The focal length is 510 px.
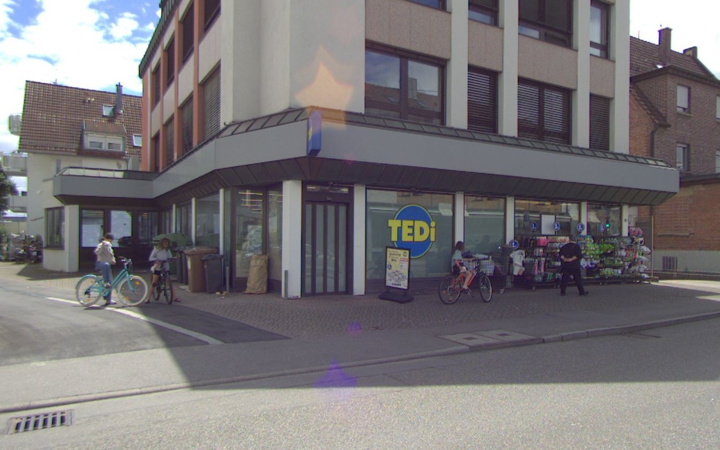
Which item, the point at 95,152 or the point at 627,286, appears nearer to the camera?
the point at 627,286

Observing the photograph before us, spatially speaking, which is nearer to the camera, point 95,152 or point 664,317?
point 664,317

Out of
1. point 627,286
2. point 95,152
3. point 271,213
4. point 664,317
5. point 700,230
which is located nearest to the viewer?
point 664,317

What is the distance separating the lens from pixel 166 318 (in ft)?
27.6

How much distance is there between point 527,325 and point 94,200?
57.8 ft

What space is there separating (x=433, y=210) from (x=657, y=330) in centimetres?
570

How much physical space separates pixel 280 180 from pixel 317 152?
145cm

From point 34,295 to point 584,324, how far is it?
11.7m

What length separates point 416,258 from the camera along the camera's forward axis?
1304cm

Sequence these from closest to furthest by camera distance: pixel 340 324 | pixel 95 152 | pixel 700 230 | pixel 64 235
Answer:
pixel 340 324 → pixel 64 235 → pixel 700 230 → pixel 95 152

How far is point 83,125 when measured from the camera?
115 ft

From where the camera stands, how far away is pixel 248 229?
12.5 metres

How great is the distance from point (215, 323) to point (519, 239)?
30.8 feet

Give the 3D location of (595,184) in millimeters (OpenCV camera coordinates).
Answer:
(7013, -1163, 15251)

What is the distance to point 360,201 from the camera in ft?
39.5

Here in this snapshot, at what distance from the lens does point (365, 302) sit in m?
10.7

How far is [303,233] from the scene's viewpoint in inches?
453

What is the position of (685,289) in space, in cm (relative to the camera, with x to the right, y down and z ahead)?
(943, 180, 1480)

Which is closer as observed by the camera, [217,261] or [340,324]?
[340,324]

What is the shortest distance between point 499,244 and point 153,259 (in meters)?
9.01

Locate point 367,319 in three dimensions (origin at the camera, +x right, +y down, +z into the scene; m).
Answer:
(0.13, 1.65, 9.18)

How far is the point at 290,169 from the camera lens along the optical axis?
429 inches

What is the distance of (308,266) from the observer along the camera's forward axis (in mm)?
11513
